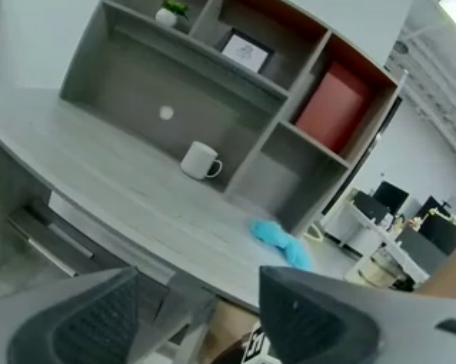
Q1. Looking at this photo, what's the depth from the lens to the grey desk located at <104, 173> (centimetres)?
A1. Approximately 38.5 centimetres

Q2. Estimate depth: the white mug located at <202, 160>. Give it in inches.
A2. Approximately 24.6 inches

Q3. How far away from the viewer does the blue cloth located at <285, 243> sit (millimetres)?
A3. Approximately 528 millimetres

